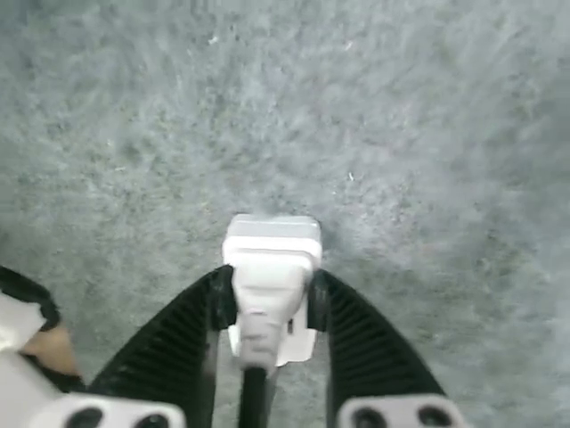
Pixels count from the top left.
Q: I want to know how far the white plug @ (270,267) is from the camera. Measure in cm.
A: 12.3 centimeters.
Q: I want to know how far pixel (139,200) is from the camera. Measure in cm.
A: 13.2 centimeters.
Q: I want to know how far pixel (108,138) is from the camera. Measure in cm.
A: 12.2 centimeters.
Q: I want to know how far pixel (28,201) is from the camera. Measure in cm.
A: 13.7 centimeters.
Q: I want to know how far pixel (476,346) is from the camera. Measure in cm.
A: 14.7 centimeters.
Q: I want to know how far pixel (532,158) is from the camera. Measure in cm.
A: 11.1 centimeters.
